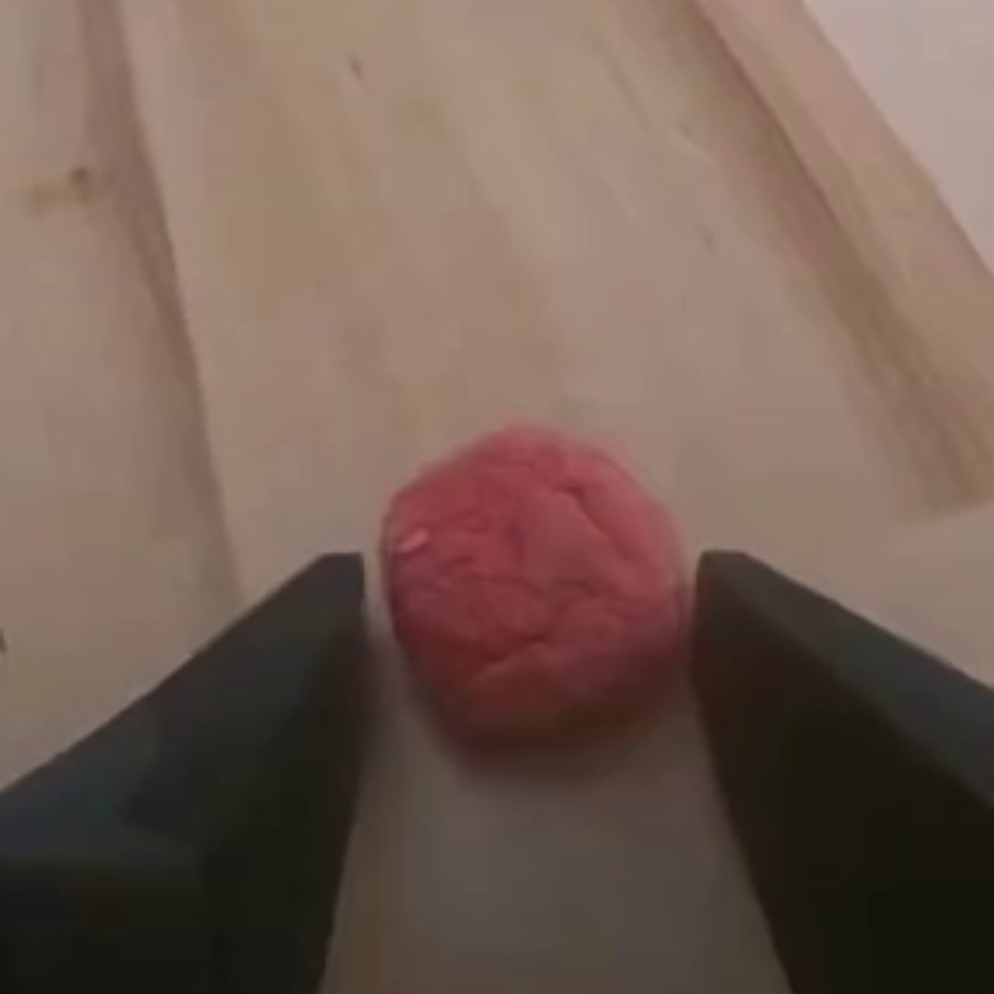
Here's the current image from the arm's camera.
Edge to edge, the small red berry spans 2.6 centimetres.
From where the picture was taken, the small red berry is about 9.4 centimetres away.
